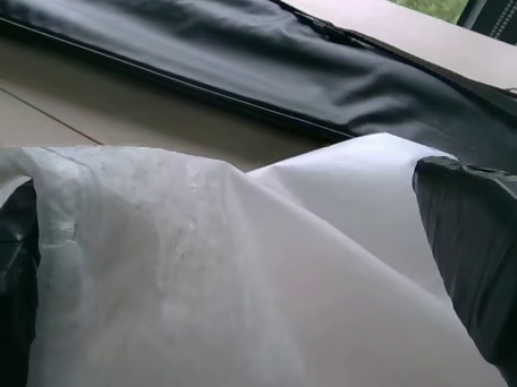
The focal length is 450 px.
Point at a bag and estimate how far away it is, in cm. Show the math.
Position in the image: (505, 237)
Edges: (499, 172), (499, 368)
Apparent span = 368 - 172 = 196 px
True span ≈ 3.2 cm
Depth = focal length * true span / apparent span = 450 * 3.2 / 196 = 7.3 cm
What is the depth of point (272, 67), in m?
0.279
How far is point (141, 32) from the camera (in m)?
0.281
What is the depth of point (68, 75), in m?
0.256
